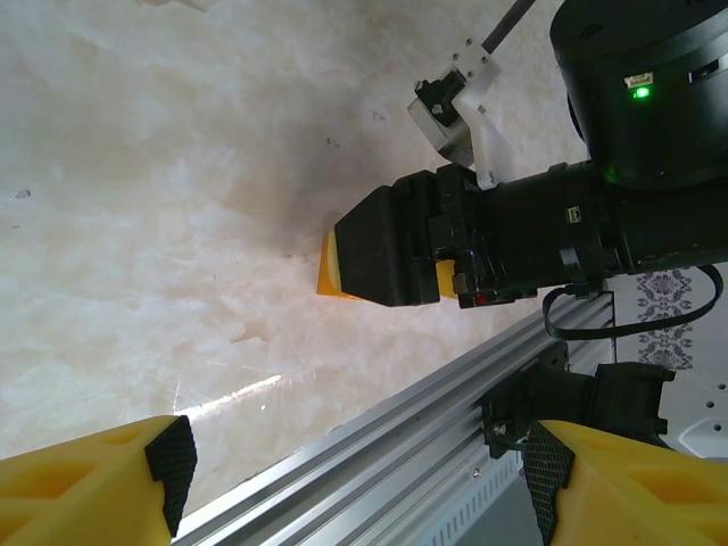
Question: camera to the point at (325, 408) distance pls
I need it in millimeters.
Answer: Around 306 millimeters

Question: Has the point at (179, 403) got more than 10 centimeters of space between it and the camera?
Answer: Yes

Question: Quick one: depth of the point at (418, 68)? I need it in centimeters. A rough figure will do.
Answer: Around 37 centimeters

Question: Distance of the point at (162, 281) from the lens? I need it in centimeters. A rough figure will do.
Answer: Around 23 centimeters

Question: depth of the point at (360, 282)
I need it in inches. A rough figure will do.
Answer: Around 9 inches

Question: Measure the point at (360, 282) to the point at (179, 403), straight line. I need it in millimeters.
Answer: Around 115 millimeters

